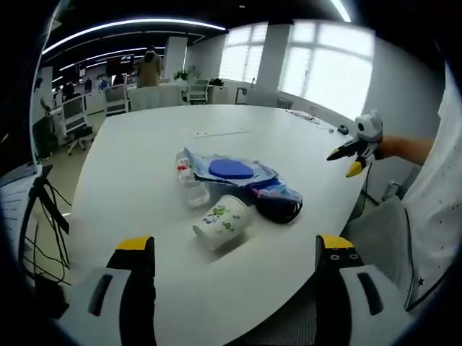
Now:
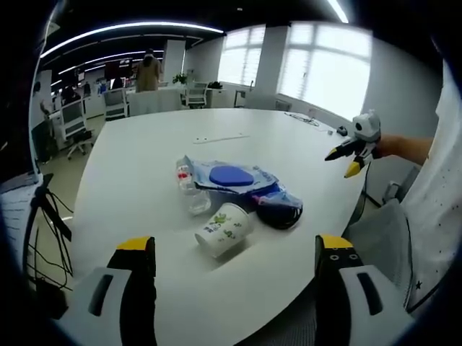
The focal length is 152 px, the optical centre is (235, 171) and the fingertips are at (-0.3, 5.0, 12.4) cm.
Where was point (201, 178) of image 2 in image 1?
[200, 170]
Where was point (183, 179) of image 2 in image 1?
[182, 171]
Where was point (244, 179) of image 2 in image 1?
[244, 172]
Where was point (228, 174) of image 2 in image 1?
[228, 167]
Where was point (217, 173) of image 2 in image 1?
[217, 166]
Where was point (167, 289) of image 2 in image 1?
[166, 284]
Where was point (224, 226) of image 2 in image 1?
[222, 218]
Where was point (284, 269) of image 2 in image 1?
[283, 264]
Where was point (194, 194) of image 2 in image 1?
[193, 186]
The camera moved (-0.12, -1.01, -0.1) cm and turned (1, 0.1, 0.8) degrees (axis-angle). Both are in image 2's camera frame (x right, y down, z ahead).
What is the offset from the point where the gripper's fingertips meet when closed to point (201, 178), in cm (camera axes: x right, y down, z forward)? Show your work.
Same point in image 1: (200, 170)
Lens distortion: small
Corrected for the turn = (200, 170) rotated by (-1, -0.1, -0.8) degrees = (200, 173)
Disparity in y = 173 − 178 = -5 px, too small to triangulate
Depth ≈ 30.0 cm
Right of the camera = (x − centre x) × depth ÷ focal length = (201 − 235) × 30.0 ÷ 152 = -6.7 cm
Down from the camera = (y − centre y) × depth ÷ focal length = (178 − 171) × 30.0 ÷ 152 = 1.4 cm
Offset = (right, down, depth) − fingertips = (-6.7, 1.4, 30.0) − (-0.3, 5.0, 12.4) = (-6.4, -3.6, 17.6) cm
Between the fingers? no
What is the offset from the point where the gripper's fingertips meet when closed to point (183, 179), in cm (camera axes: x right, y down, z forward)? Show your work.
Same point in image 1: (182, 171)
Lens distortion: small
Corrected for the turn = (182, 171) rotated by (-1, -0.1, -0.8) degrees = (182, 174)
Disparity in y = 174 − 179 = -5 px, too small to triangulate
Depth ≈ 31.4 cm
Right of the camera ≈ -11.1 cm
Down from the camera ≈ 1.8 cm
Offset = (right, down, depth) − fingertips = (-11.1, 1.8, 31.4) − (-0.3, 5.0, 12.4) = (-10.8, -3.2, 19.0) cm
Between the fingers? no
